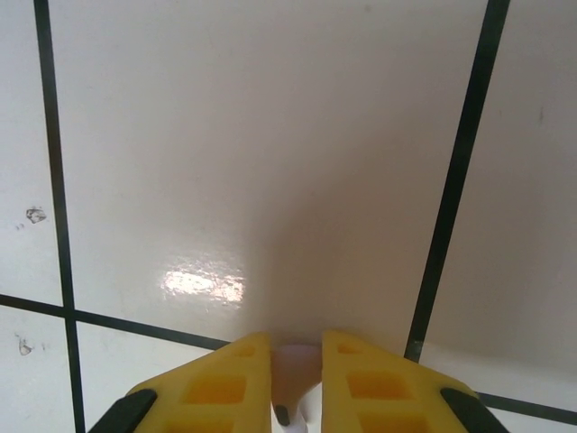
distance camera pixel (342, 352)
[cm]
About 7.9 cm.
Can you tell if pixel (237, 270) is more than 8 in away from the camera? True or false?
False.
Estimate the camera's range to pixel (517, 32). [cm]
About 6.8 cm.
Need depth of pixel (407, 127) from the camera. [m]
About 0.076 m.
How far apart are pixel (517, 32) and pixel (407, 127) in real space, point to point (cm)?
About 2.6 cm.
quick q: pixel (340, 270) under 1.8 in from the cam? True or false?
False.
